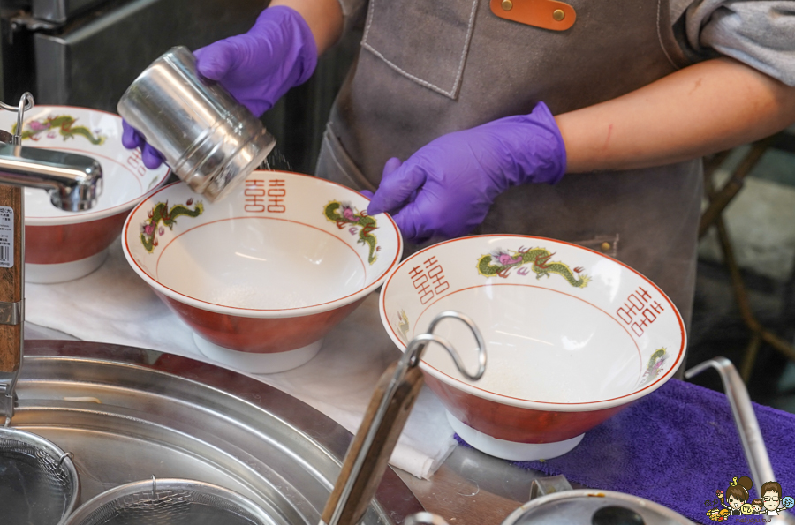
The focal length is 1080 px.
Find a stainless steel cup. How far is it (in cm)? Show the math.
Location: (194, 125)
Edge pixels: (141, 74), (249, 173)
Apparent size = sqrt((249 - 141)^2 + (173 - 74)^2) = 147 px
Real size: about 10.5 cm
Distance = focal length * real size / apparent size = 1080 * 10.5 / 147 = 77.1 cm
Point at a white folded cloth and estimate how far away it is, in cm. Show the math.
Location: (312, 381)
Edge pixels: (26, 286), (446, 420)
Apparent size = sqrt((446 - 26)^2 + (420 - 286)^2) = 441 px
Real size: about 32.7 cm
Distance = focal length * real size / apparent size = 1080 * 32.7 / 441 = 80.1 cm
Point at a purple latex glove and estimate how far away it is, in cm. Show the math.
Location: (468, 175)
Edge pixels: (369, 213), (558, 132)
Apparent size = sqrt((558 - 369)^2 + (213 - 132)^2) = 206 px
Real size: about 16.4 cm
Distance = focal length * real size / apparent size = 1080 * 16.4 / 206 = 86.0 cm
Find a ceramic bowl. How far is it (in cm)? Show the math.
Location: (535, 339)
Edge pixels: (379, 302), (676, 368)
Apparent size = sqrt((676 - 379)^2 + (368 - 302)^2) = 304 px
Real size: about 22.2 cm
Distance = focal length * real size / apparent size = 1080 * 22.2 / 304 = 78.9 cm
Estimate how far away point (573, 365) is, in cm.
79.3
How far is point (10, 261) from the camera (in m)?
0.66
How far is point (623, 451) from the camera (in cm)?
73.9
